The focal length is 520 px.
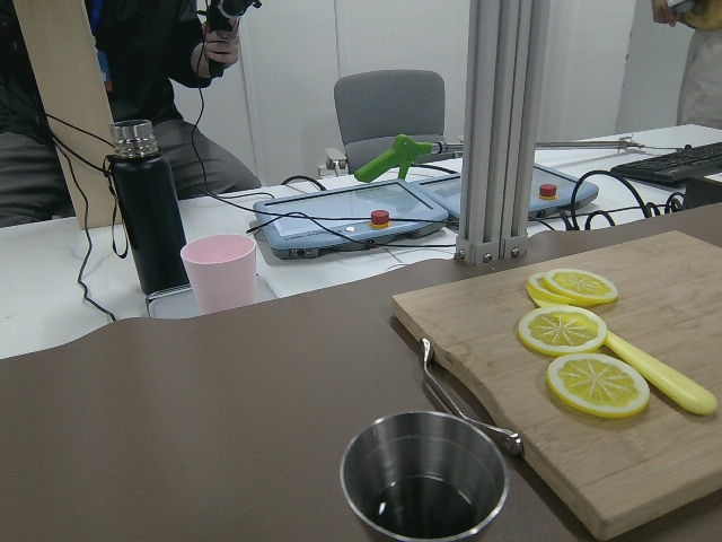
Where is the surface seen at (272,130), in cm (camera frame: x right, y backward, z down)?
(-39.1, -230.1, -63.0)

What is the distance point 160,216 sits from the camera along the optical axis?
26.37 inches

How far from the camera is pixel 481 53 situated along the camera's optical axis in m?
0.434

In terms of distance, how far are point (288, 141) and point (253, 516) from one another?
7.247ft

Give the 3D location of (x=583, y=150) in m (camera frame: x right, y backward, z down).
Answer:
(0.546, -1.289, -0.303)

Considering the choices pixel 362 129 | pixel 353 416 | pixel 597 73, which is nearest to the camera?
pixel 353 416

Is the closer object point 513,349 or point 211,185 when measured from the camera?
point 513,349

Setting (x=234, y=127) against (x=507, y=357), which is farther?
(x=234, y=127)

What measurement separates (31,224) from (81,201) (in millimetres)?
144

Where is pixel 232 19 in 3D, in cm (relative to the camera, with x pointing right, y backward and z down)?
(-25.4, -103.5, -50.2)

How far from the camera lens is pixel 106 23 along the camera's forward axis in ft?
3.823

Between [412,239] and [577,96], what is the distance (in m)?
1.848

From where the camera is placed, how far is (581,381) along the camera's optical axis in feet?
1.056

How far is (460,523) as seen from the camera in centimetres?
16.0

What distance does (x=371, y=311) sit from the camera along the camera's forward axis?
45.4cm

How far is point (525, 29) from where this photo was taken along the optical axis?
0.434 metres

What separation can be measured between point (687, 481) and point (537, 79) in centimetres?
33.4

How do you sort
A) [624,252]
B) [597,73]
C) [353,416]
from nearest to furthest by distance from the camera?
[353,416]
[624,252]
[597,73]

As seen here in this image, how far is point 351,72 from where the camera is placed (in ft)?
7.619

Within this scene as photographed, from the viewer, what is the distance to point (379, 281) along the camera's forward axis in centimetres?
50.1

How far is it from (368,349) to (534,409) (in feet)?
0.443

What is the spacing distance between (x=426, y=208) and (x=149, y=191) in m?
0.445

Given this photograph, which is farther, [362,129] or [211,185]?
[362,129]
